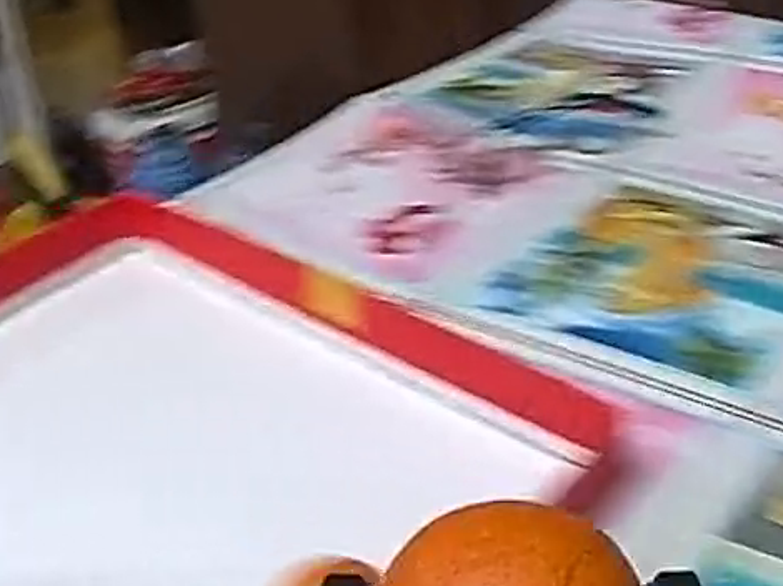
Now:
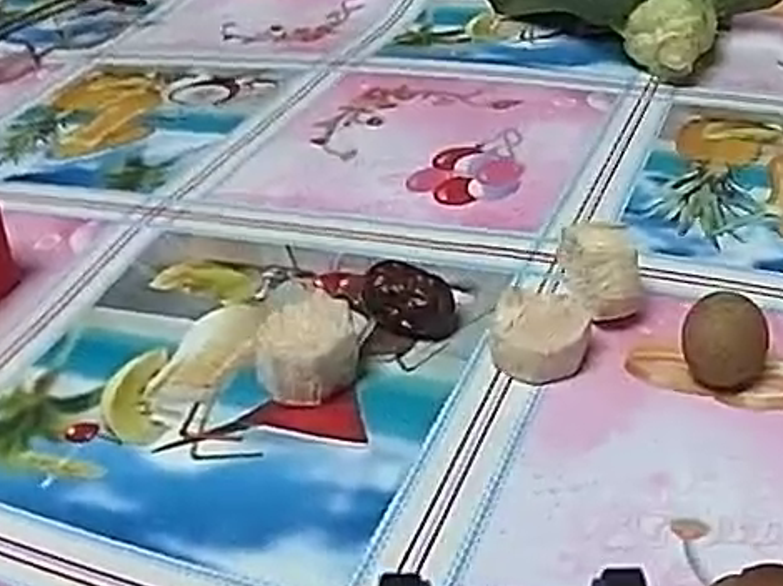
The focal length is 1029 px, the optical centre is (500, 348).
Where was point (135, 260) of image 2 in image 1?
[751, 482]
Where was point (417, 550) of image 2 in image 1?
out of view
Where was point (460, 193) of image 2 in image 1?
out of view
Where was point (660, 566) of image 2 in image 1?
out of view
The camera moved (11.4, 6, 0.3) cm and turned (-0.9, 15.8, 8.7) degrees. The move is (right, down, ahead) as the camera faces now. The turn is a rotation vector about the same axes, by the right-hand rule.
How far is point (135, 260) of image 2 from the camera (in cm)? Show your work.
Same point in image 1: (751, 482)
Lens distortion: too large to triangulate
Depth by eye ≈ 31.7 cm
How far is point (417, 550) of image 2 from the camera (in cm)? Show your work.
Same point in image 1: out of view, so can't triangulate
Depth by eye ≈ 21.5 cm
